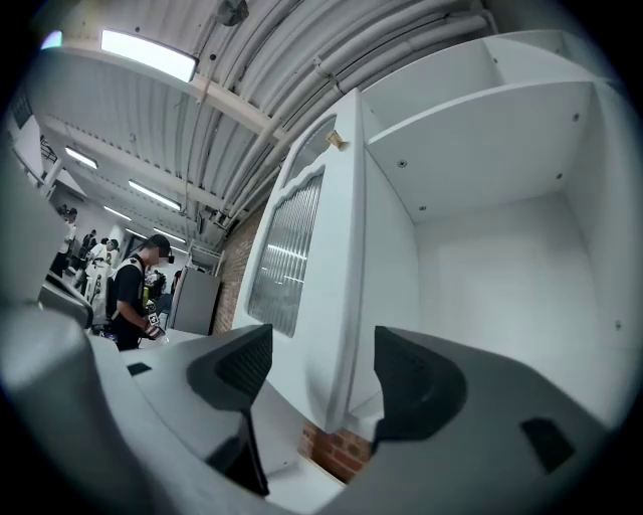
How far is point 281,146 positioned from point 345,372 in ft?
4.671

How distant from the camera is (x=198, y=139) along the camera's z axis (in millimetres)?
1289

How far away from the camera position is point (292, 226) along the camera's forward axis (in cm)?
24.4

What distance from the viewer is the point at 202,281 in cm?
172.3

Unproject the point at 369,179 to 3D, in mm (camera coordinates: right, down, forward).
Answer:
(58, -93, 172)

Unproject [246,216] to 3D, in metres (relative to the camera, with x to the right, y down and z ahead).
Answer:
(-1.245, -0.621, 2.315)

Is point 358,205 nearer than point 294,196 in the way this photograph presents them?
Yes

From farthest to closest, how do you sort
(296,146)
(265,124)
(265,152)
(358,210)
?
1. (265,152)
2. (265,124)
3. (296,146)
4. (358,210)

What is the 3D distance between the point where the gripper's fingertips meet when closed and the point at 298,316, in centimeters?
4.0

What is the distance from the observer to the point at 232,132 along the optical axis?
1266 mm

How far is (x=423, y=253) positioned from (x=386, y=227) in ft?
0.611

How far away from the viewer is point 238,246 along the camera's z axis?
6.319 feet

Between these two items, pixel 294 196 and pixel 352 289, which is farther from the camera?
pixel 294 196

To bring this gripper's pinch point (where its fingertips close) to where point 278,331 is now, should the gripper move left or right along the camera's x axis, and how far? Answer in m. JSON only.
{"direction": "left", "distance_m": 0.045}

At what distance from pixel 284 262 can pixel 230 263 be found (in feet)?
7.083

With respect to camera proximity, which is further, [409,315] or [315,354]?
[409,315]

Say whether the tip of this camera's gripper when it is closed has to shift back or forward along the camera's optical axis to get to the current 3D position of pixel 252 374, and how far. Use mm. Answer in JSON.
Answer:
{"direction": "back", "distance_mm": 46}

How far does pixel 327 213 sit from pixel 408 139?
0.516 ft

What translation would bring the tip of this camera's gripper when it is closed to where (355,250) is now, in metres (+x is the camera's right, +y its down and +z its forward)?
(0.035, -0.056, 0.021)

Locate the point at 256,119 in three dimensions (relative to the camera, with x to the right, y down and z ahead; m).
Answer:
(-0.577, -1.191, 1.013)

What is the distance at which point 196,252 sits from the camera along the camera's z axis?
2371 mm

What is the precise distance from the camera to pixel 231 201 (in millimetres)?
1943

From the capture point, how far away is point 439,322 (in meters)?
0.235

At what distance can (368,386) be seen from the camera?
0.110 metres

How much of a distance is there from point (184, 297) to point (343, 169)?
233.9cm

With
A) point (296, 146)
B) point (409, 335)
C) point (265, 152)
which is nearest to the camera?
point (409, 335)

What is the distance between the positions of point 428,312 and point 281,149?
1414mm
